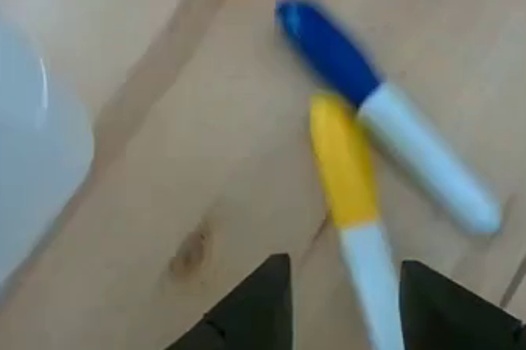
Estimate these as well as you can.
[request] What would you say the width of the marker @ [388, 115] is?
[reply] approximately 1.4cm
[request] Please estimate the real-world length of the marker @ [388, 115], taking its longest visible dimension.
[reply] approximately 9.0cm
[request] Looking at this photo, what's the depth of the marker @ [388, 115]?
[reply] approximately 14.2cm
